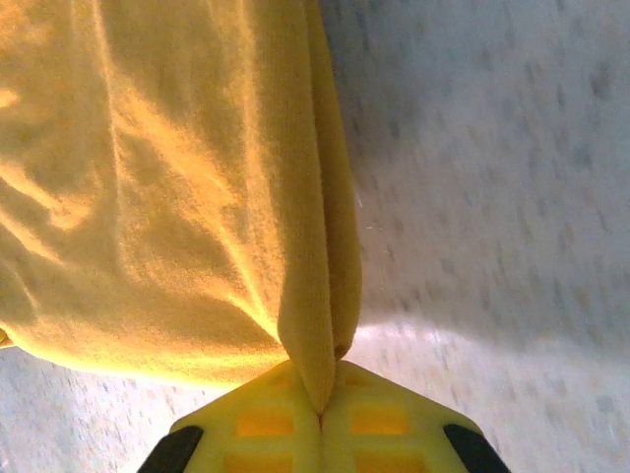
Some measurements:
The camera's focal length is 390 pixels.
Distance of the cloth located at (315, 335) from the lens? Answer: 8.1 centimeters from the camera.
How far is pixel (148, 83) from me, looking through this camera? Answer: Estimated at 9.9 centimeters.
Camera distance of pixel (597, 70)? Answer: Looks like 7.0 centimeters.
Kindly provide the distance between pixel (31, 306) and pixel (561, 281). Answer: roughly 18.4 centimeters
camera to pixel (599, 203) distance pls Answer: Somewhere near 7.7 centimeters.
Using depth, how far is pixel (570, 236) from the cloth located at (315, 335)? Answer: My estimate is 5.8 centimeters.
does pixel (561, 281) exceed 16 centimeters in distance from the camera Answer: nope
